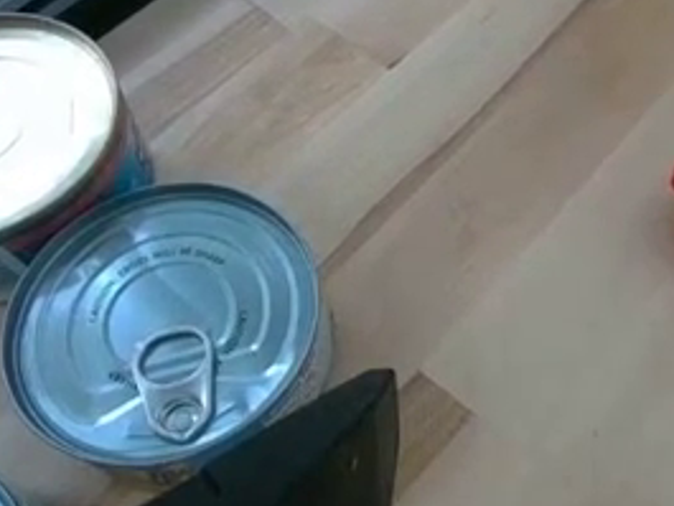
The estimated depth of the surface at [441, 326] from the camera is 10in.
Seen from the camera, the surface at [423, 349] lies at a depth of 10in.
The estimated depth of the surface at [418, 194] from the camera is 11in.
